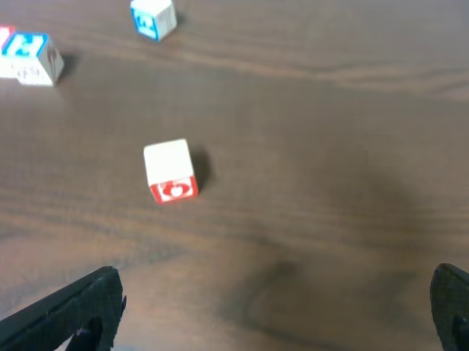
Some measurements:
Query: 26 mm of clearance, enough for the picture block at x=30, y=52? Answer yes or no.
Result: No.
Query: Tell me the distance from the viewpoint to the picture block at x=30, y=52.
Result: 258 mm.
